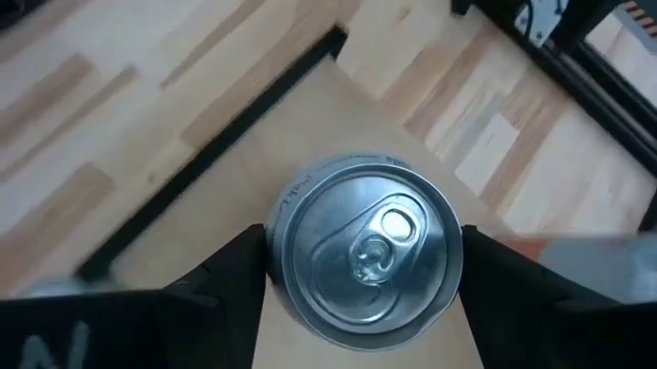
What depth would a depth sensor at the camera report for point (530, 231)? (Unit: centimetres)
From the lens, point (530, 231) is about 39.3 cm away.

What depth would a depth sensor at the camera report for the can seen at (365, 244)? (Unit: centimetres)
From the lens, the can seen at (365, 244) is about 9.9 cm away.

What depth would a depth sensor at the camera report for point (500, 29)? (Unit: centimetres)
From the lens, point (500, 29) is about 41.4 cm away.

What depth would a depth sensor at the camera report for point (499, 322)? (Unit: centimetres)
From the lens, point (499, 322) is about 8.5 cm away.

